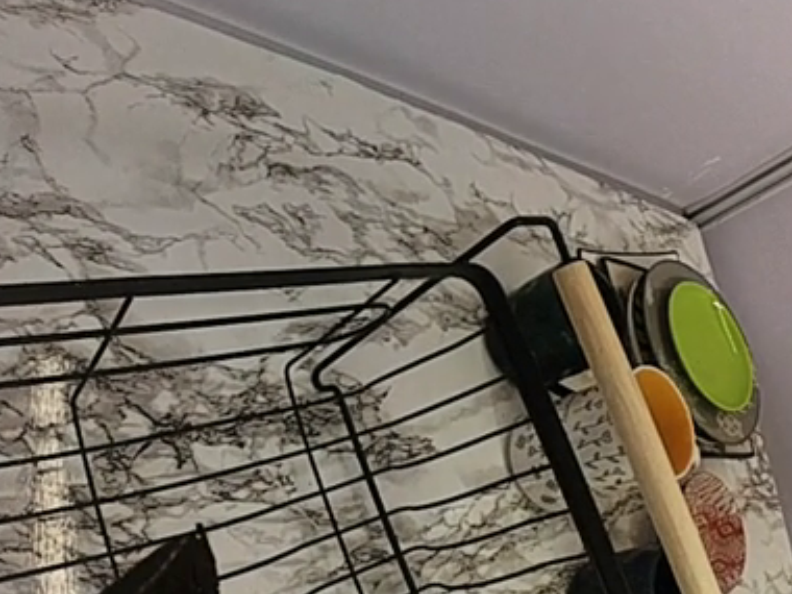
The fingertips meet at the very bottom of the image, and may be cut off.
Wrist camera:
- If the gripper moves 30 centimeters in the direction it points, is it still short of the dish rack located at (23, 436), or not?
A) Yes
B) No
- B
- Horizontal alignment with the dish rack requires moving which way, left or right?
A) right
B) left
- B
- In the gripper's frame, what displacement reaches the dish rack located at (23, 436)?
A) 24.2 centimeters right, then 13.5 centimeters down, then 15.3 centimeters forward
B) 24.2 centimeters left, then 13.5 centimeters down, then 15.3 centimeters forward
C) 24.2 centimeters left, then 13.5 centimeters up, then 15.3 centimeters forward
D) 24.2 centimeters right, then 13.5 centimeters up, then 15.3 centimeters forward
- B
